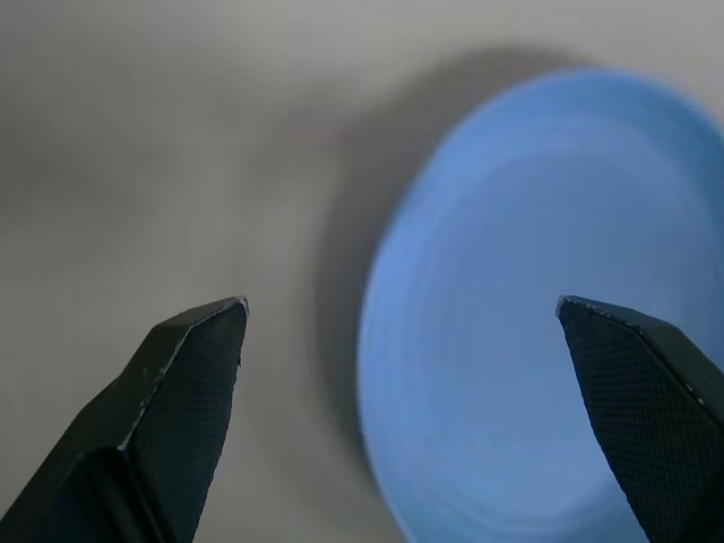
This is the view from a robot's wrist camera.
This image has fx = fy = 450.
[request] Can you tell how far the spot at pixel (641, 376) is from the camera?
[reply] 7.2 cm.
[request] please estimate depth for the spot at pixel (234, 130)
[reply] Its depth is about 13.6 cm.
[request] Okay, the spot at pixel (570, 127) versus the spot at pixel (707, 390): which one's closer to the camera?
[reply] The spot at pixel (707, 390) sits closer.
[request] the spot at pixel (608, 401) further than 20 cm from cam
Return a boolean.
[reply] False
[request] Tell which is farther away: the spot at pixel (480, 487) or the spot at pixel (232, 301).
[reply] Probably the spot at pixel (480, 487).
[request] Give the 3D distance separating the spot at pixel (641, 376) and the spot at pixel (232, 301).
[reply] 7.7 cm or so.
[request] Distance between the spot at pixel (480, 487) and the spot at pixel (608, 401) please
[reply] That's roughly 9.6 cm.
